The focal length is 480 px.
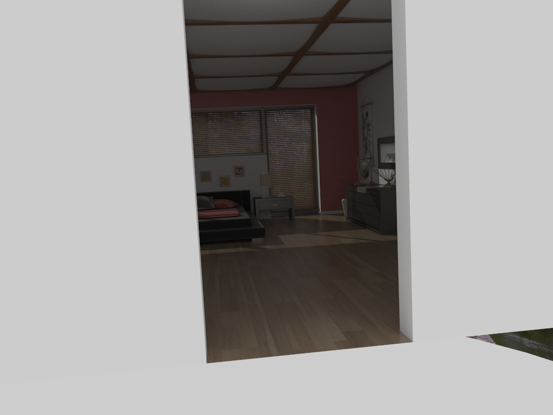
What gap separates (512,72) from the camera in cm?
273

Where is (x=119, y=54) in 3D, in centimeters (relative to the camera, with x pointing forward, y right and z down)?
(245, -80, -78)

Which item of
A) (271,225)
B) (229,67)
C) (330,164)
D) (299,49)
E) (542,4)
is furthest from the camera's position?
(330,164)

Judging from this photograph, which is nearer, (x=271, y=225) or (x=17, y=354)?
(x=17, y=354)

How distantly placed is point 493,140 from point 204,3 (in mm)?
2386

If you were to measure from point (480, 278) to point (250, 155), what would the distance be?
6410 mm

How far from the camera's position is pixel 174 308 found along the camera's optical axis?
8.55 feet

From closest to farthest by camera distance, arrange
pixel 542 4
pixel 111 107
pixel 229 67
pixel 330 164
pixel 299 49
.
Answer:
pixel 111 107 < pixel 542 4 < pixel 299 49 < pixel 229 67 < pixel 330 164

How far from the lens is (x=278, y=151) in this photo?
9180 mm

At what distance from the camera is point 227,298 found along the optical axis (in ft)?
12.8

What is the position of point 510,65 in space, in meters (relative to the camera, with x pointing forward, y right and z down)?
(2.73, 1.33, -0.81)

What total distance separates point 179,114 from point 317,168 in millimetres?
6881

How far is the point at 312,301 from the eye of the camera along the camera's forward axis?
3.69 m

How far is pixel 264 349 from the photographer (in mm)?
2813

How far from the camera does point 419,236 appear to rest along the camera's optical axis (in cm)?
275

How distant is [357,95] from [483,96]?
6575 mm

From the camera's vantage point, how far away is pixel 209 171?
8772 millimetres

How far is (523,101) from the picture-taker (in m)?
2.76

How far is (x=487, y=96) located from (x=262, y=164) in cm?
635

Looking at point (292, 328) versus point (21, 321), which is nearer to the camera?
point (21, 321)

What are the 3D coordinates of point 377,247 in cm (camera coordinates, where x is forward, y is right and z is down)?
(572, 121, 47)

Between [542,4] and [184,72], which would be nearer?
[184,72]

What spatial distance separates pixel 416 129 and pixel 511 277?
106cm
